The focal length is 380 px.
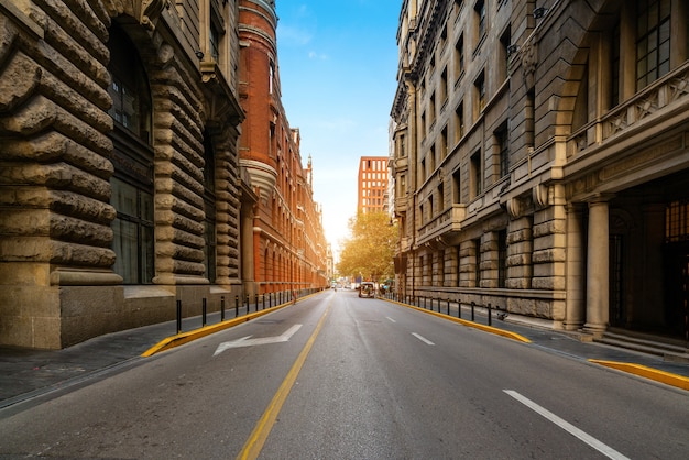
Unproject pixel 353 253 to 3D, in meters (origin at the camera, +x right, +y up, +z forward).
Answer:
(1.51, -3.82, 61.53)

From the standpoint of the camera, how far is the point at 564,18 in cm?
1285

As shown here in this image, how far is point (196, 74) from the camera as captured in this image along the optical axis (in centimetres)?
1622

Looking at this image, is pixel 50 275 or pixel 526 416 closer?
pixel 526 416

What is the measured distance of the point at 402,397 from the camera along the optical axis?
538 cm

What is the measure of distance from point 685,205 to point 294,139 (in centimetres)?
5301

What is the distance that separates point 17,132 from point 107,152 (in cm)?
238

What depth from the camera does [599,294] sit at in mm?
11336

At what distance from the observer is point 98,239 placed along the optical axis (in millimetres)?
9484

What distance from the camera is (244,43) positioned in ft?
89.5

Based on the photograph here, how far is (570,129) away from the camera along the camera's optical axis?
13133 mm

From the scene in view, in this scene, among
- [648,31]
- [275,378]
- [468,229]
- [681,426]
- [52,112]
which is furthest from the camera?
[468,229]

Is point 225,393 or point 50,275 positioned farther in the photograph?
point 50,275

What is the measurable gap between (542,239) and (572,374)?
25.1 feet

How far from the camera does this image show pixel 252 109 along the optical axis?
2892 cm

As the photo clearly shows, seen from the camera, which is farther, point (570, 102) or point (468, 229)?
point (468, 229)

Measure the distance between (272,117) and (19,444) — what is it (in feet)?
99.8

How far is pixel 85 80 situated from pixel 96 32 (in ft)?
5.20

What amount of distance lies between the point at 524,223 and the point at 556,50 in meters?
6.36

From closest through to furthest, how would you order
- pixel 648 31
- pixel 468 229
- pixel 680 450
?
1. pixel 680 450
2. pixel 648 31
3. pixel 468 229

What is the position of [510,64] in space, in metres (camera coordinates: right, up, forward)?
(7.27, 7.27, 16.70)

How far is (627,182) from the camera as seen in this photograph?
397 inches

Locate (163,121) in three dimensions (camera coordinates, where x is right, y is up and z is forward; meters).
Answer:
(-6.55, 3.92, 13.77)
